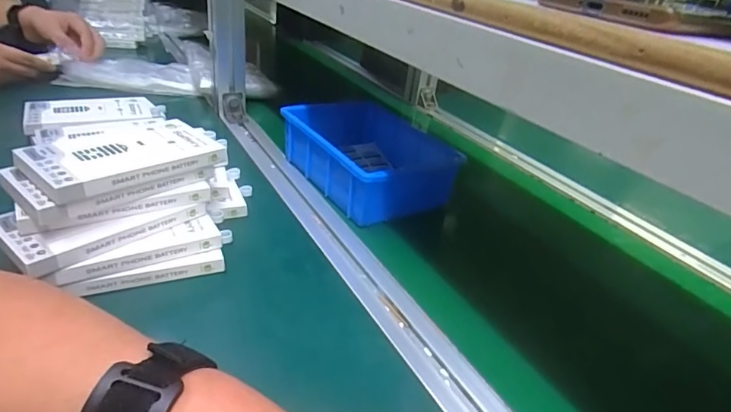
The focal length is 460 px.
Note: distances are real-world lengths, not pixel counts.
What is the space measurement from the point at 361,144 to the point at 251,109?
0.814ft

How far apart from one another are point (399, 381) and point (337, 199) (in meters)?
0.23

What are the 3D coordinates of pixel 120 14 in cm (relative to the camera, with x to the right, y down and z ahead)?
(-54.1, -42.2, 102.2)

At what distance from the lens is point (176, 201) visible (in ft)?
1.25

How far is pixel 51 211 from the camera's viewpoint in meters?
0.32

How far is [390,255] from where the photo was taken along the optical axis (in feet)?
1.54

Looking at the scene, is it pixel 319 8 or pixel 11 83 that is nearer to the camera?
pixel 319 8

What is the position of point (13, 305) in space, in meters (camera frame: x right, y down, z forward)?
(-0.178, 0.050, 0.233)

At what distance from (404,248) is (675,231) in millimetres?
335

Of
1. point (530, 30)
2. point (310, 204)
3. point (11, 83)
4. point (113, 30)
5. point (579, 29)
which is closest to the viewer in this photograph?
point (579, 29)

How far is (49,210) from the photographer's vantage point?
0.31 metres

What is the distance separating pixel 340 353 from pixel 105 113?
46.5cm

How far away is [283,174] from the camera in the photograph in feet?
1.83

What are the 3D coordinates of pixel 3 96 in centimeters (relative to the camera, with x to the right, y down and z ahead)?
(-52.3, -15.9, 66.8)

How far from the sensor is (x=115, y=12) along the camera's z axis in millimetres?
1010

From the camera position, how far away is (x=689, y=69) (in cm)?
18.1

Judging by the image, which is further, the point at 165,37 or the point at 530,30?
the point at 165,37

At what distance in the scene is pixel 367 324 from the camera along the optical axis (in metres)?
0.35

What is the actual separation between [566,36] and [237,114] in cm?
53.0

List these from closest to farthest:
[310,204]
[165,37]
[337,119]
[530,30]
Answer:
1. [530,30]
2. [310,204]
3. [337,119]
4. [165,37]

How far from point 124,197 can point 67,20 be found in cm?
58.7

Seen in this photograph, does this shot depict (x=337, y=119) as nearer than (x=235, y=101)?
Yes

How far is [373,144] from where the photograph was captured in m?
0.61
